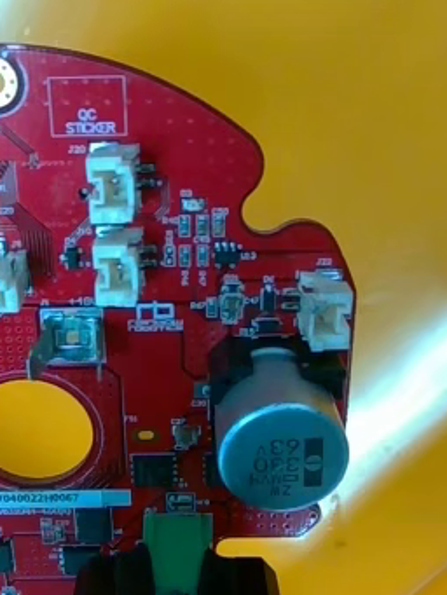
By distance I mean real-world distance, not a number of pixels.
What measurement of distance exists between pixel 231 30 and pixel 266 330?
3.31 inches

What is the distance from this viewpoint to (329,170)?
6.75 inches

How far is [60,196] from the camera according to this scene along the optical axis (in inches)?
3.72

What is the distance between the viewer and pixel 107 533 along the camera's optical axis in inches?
4.57

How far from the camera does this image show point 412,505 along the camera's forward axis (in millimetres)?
219

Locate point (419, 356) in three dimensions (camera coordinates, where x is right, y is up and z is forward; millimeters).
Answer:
(55, -16, 197)

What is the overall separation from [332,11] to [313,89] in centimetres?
1.8

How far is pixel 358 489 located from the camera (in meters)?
0.216

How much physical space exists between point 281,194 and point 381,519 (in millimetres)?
112

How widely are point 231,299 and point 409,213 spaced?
91 millimetres

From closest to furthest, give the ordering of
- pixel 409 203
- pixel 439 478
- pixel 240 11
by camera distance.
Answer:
pixel 240 11 < pixel 409 203 < pixel 439 478

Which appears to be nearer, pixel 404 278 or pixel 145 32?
pixel 145 32

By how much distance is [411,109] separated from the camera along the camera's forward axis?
167mm

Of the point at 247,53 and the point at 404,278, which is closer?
the point at 247,53

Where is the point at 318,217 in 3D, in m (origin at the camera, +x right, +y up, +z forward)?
(0.024, 0.021, 0.176)

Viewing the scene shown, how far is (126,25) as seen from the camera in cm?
15.3

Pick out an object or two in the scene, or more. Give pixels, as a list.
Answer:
- round red circuit board (41, 288)

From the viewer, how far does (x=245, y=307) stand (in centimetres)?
10.3
